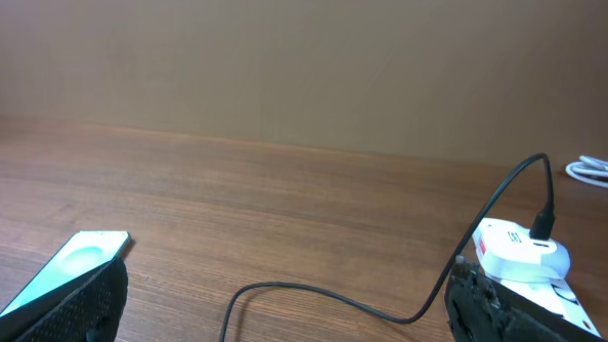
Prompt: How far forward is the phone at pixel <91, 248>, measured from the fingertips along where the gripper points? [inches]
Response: Only counting the approach direction, the phone at pixel <91, 248> is forward of the fingertip plane by 8.4 in.

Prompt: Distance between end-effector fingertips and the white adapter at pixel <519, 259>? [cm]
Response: Distance from the claw tips to the white adapter at pixel <519, 259> is estimated at 29.4 cm.

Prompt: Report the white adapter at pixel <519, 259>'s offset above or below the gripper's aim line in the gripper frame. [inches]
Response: For the arm to point straight at the white adapter at pixel <519, 259>, its up/down shift in gripper coordinates is 5.3 in down.

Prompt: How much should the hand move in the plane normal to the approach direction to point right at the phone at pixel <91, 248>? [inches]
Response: The in-plane displacement from the gripper axis to the phone at pixel <91, 248> amounts to 8.5 in left and 6.7 in down.

